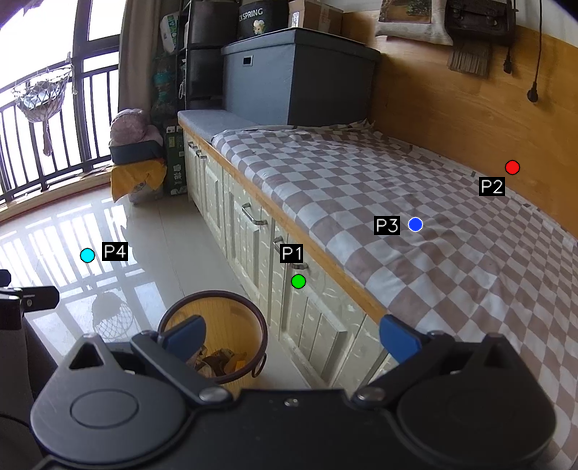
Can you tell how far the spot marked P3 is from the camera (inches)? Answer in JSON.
{"estimate_in": 15.9}
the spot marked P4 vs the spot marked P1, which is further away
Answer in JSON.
{"estimate": "spot marked P4"}
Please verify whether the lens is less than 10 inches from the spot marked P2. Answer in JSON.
{"estimate": false}
